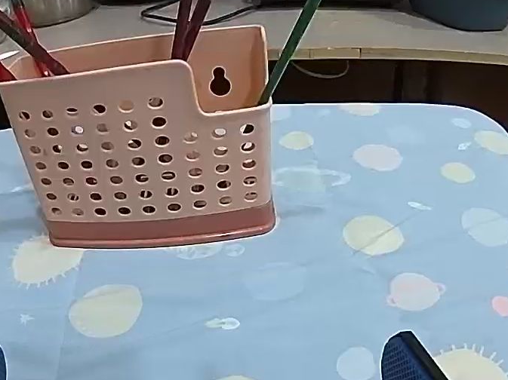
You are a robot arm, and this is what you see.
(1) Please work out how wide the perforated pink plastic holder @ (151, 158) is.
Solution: About 17.7 cm.
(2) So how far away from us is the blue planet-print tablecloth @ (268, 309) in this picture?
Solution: About 29.8 cm.
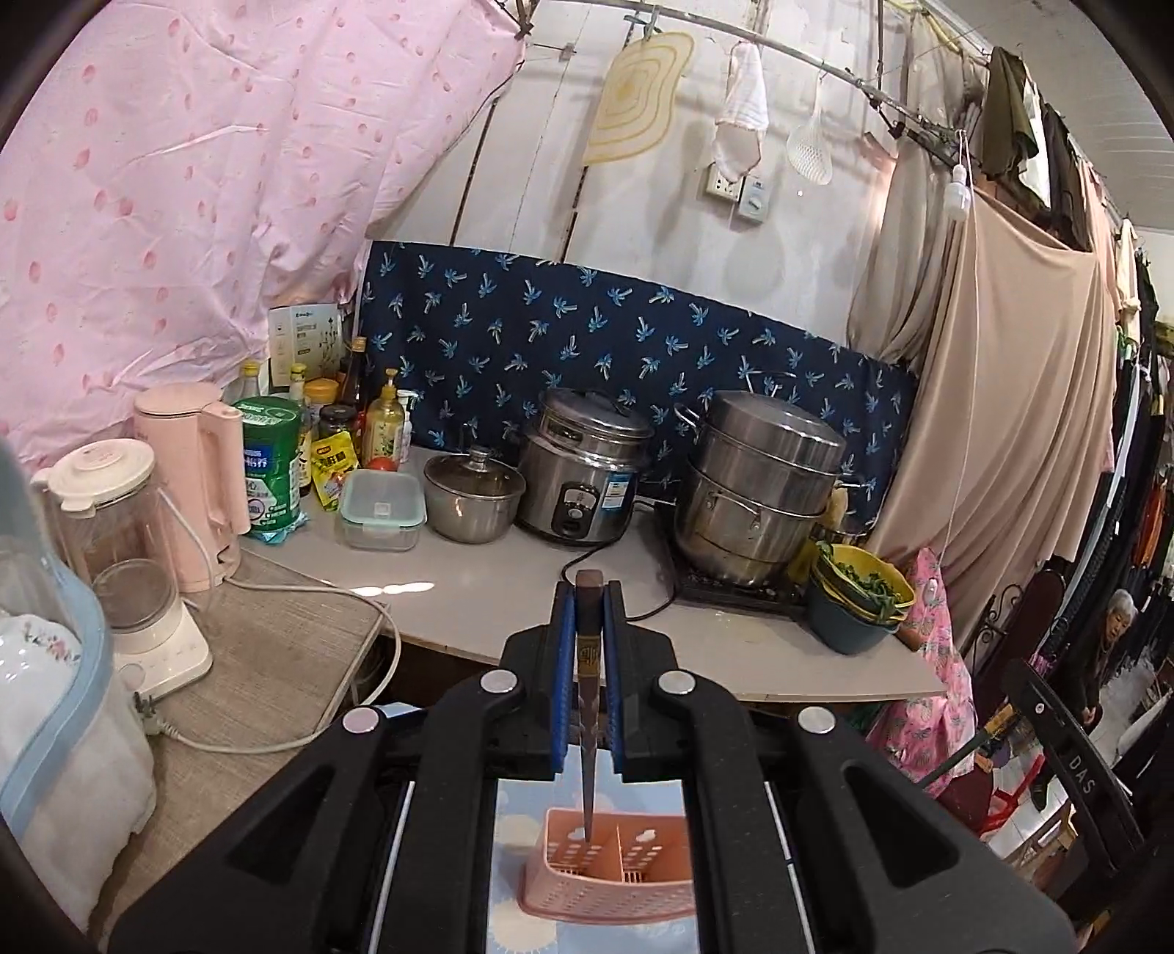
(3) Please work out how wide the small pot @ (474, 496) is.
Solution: About 18.1 cm.
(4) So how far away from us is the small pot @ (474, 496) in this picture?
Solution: About 74.2 cm.
